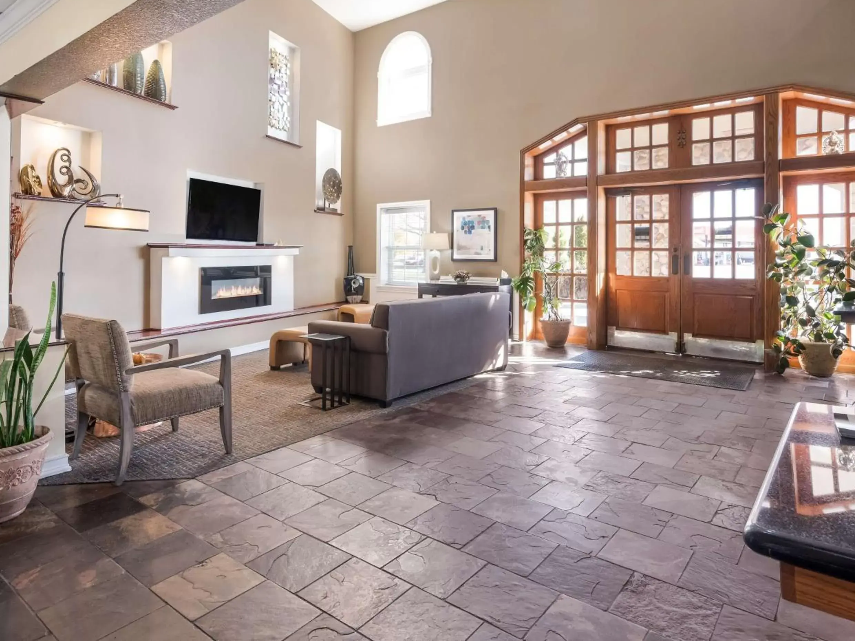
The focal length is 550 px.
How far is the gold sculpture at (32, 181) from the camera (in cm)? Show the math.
Endpoints: (27, 163), (33, 196)
Actual size ~ 28.9 cm
Size in the image = sqrt((33 - 27)**2 + (196 - 163)**2) = 34 px
Distance = focal length * actual size / size in the image = 550 * 28.9 / 34 = 467.5 cm
